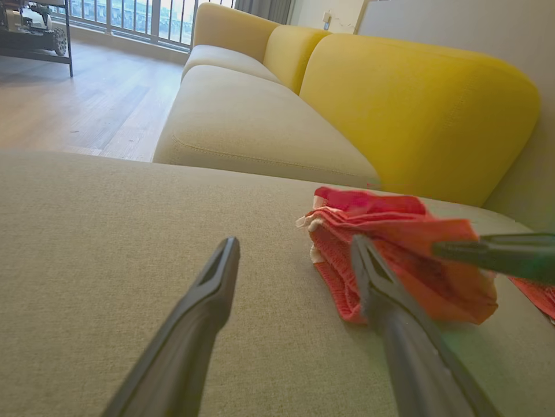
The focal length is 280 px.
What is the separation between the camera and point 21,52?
1979 millimetres

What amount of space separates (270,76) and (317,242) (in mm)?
1781

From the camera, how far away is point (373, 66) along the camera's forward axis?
94.7 cm

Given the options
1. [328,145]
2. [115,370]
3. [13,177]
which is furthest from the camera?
[328,145]

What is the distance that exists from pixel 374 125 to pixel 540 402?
802mm

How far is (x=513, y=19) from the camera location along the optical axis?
0.787 metres

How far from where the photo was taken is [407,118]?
749 mm

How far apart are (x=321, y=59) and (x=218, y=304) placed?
1532mm

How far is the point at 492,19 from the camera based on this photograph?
860 millimetres

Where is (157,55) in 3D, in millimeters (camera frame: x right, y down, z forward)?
(-1370, -1754, 3345)

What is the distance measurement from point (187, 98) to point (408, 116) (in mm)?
633

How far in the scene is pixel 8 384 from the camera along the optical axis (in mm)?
149

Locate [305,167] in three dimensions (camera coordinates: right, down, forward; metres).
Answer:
(0.067, -0.095, 0.664)

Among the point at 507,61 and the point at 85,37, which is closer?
the point at 507,61

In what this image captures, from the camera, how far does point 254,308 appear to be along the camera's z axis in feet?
0.733

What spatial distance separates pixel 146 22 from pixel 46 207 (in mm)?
3955

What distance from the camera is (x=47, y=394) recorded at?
15.0cm

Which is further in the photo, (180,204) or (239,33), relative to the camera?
(239,33)

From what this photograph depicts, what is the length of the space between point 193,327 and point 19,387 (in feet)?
0.528

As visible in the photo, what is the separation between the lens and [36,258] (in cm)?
22.1

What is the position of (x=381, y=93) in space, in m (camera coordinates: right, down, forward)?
(0.326, -0.360, 0.880)

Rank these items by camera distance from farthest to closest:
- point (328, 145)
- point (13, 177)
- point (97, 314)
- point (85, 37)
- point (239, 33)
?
1. point (85, 37)
2. point (239, 33)
3. point (328, 145)
4. point (13, 177)
5. point (97, 314)

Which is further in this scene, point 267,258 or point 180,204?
point 180,204
